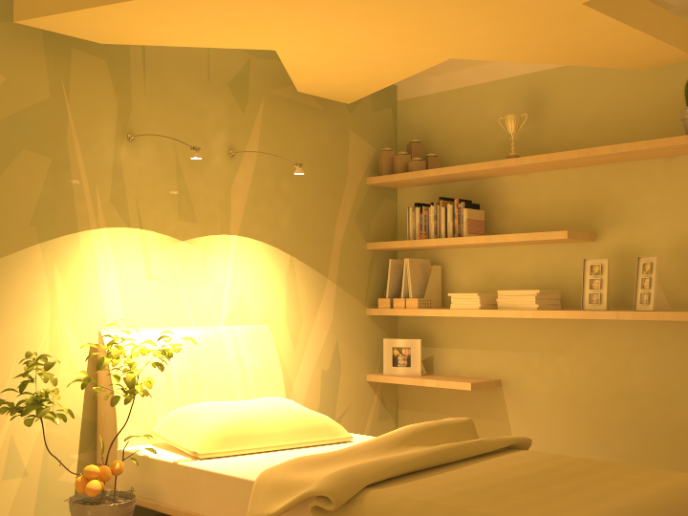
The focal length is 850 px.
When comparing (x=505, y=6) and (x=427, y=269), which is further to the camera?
(x=427, y=269)

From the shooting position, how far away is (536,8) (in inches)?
131

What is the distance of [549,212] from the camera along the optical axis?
15.4 feet

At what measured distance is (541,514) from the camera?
7.86ft

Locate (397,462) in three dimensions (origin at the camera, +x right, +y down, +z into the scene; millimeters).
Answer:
(180, 687, 2843)

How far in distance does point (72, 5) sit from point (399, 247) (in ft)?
7.98

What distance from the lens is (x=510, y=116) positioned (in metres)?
4.68

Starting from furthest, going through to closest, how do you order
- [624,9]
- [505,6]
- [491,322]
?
[491,322], [624,9], [505,6]

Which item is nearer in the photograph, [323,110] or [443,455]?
[443,455]

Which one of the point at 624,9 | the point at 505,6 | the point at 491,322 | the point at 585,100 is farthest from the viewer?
the point at 491,322

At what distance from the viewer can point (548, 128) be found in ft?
15.5

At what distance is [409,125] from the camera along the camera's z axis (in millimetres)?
5381

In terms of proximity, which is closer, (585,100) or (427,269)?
(585,100)

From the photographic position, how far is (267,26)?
11.4 feet

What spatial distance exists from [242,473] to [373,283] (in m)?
2.27

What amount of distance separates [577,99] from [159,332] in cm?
252

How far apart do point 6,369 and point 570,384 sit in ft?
9.35

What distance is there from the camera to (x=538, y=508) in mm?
2472

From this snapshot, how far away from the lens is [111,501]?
10.6 ft

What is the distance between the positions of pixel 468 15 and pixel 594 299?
1677mm

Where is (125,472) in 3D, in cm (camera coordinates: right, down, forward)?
(-93, 91, 355)

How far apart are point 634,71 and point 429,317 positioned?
1826 mm

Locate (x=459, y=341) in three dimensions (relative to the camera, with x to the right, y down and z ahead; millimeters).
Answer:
(683, 497, 5067)
